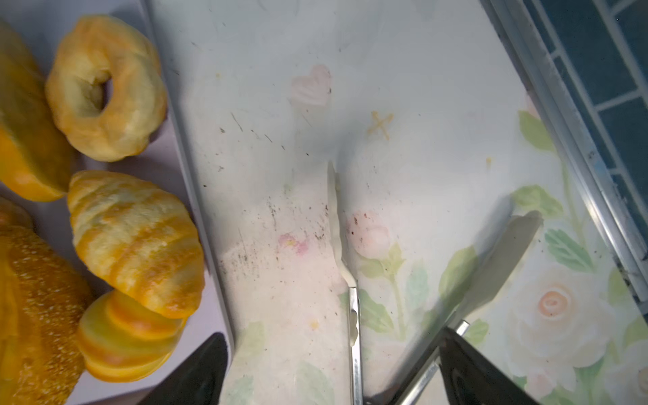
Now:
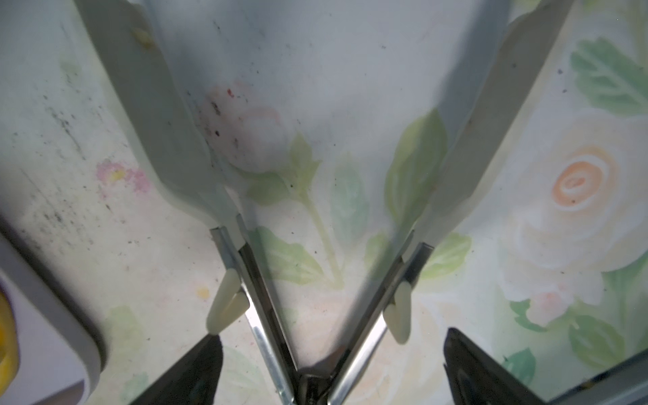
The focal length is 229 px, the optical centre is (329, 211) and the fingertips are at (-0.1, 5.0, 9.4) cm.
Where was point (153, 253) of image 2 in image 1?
[292, 291]
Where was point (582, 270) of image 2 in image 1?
[560, 362]
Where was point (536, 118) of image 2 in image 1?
[527, 262]
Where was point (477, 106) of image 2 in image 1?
[495, 249]
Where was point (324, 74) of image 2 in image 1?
[416, 216]
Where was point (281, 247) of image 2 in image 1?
[371, 304]
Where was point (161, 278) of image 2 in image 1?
[291, 308]
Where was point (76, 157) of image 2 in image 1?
[271, 228]
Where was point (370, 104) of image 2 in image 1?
[437, 236]
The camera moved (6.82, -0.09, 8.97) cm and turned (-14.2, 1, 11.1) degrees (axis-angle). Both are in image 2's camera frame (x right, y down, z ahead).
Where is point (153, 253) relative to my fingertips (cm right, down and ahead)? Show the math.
In image 1: (292, 291)
Lens distortion: small
With the camera's turn undone = (292, 291) rotated by (14.2, -1, -11.1) degrees = (300, 237)
Shift in x = 300 − 153 = 147 px
Pixels from centre = 300 − 329 = -29 px
Depth = (focal length × move right − pixels from centre × move ahead) ÷ shift = (229 × 6.82 − (-29) × 8.97) ÷ 147 = (1561.78 − (-260.13)) ÷ 147 = 1821.91 ÷ 147 = 12.4 cm
Right of the camera ≈ -9.6 cm
Down from the camera ≈ 2.1 cm
From the fingertips = (right, down, depth) − fingertips = (-9.6, 2.1, 12.4) − (-0.1, 5.0, 9.4) = (-9.5, -2.9, 3.0) cm
Would closing now pinch that exact spot? no
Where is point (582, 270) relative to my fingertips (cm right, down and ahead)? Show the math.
In image 1: (560, 362)
Lens distortion: small
With the camera's turn undone = (560, 362) rotated by (14.2, -1, -11.1) degrees = (548, 250)
Shift in x = 548 − 582 = -34 px
Pixels from centre = 548 − 329 = 219 px
Depth = (focal length × move right − pixels from centre × move ahead) ÷ shift = (229 × 6.82 − 219 × 8.97) ÷ (-34) = (1561.78 − 1964.43) ÷ (-34) = -402.65 ÷ (-34) = 11.8 cm
Right of the camera ≈ 13.1 cm
Down from the camera ≈ 2.8 cm
From the fingertips = (right, down, depth) − fingertips = (13.1, 2.8, 11.8) − (-0.1, 5.0, 9.4) = (13.2, -2.2, 2.4) cm
Would closing now pinch that exact spot? no
